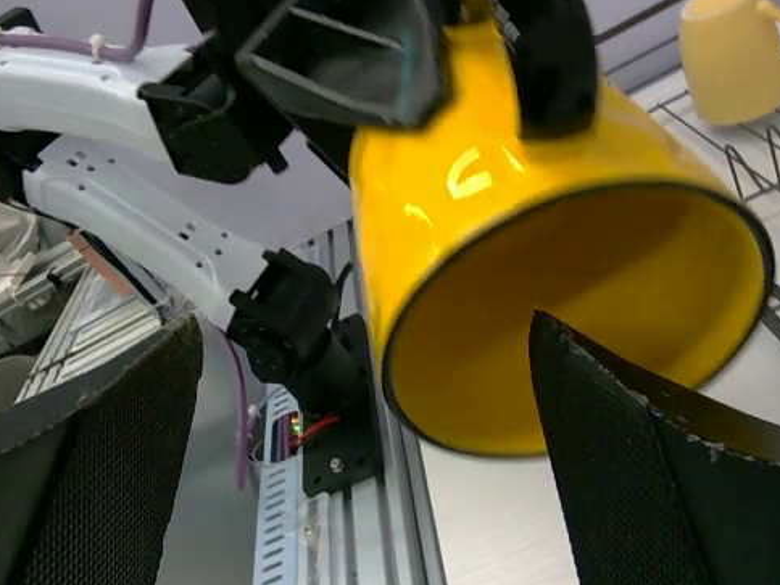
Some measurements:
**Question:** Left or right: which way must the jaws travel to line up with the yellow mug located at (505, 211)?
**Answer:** right

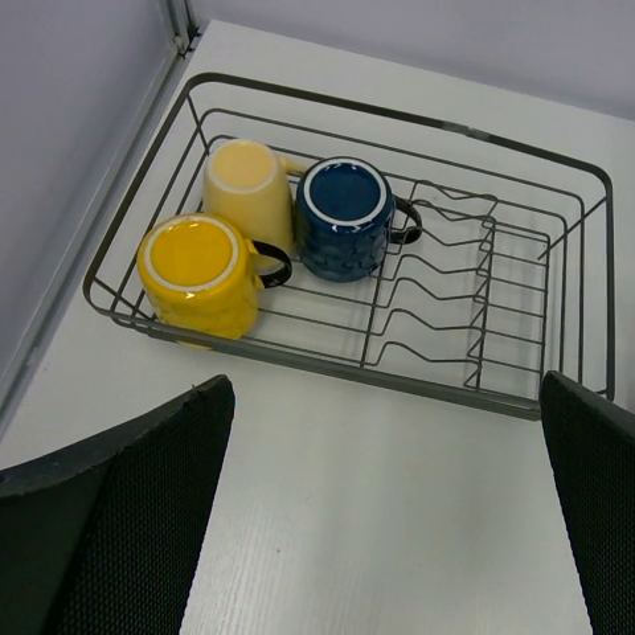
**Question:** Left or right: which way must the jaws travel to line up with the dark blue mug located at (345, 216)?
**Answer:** left

